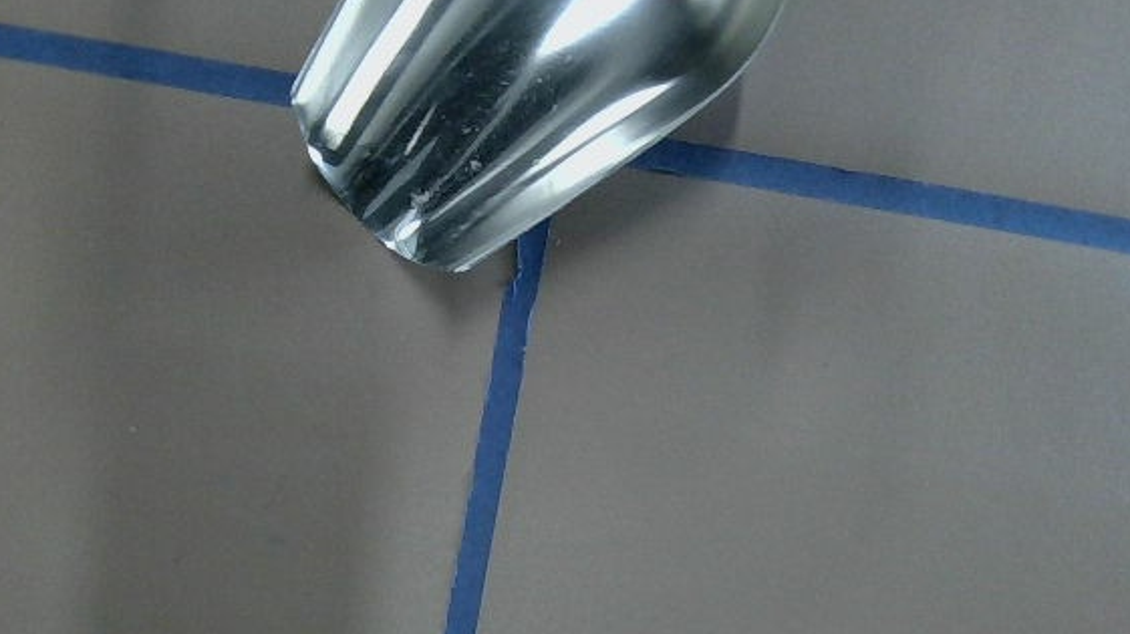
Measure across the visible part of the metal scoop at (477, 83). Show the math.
Physical span: about 12.7 cm
Endpoints: (295, 83), (732, 83)
Span in the image = 732 - 295 = 437 px
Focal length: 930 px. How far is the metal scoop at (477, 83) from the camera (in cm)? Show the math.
Distance from the camera = focal length * physical span / span in the image = 930 * 12.7 / 437 = 27.0 cm
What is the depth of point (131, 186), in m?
0.289
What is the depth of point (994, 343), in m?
0.290
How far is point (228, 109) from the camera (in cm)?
28.6
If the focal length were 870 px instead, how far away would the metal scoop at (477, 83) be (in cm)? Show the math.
Distance from the camera = focal length * physical span / span in the image = 870 * 12.7 / 437 = 25.3 cm
